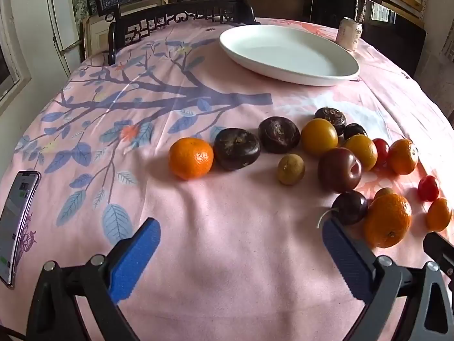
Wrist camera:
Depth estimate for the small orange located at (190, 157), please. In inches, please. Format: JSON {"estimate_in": 6.0}
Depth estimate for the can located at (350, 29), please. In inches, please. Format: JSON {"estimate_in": 14.8}
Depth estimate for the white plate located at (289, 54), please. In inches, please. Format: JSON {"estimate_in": 13.1}
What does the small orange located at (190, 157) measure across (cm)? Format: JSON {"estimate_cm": 3.6}
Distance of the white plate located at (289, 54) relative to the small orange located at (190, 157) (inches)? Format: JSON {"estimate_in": 11.8}
